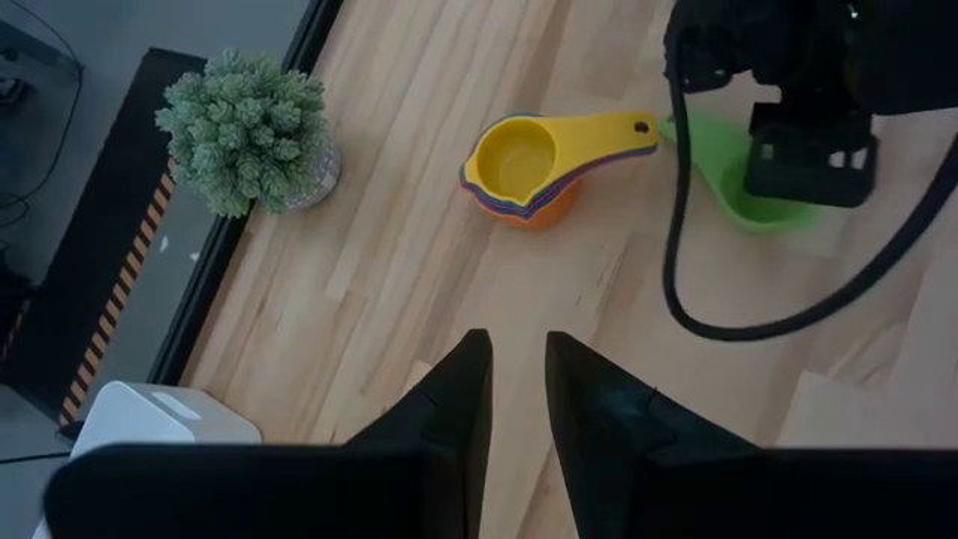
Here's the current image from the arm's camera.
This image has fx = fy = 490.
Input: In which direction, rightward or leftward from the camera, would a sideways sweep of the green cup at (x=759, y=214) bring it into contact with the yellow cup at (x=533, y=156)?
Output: leftward
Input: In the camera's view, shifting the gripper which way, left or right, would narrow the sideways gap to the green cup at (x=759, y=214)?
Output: right
